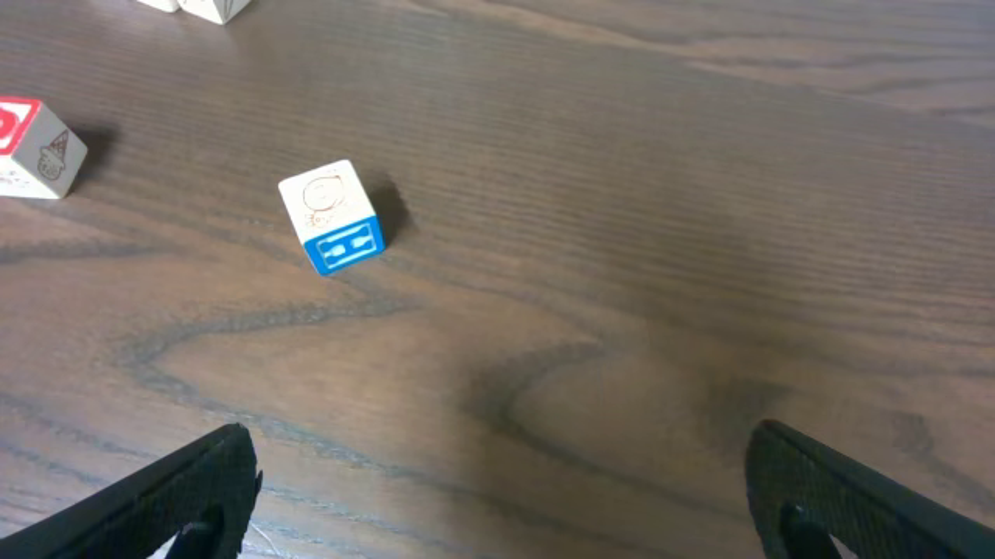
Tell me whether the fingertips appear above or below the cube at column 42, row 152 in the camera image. below
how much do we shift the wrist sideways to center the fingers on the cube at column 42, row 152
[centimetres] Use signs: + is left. 19.1
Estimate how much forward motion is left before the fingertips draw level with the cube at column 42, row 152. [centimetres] 14.0
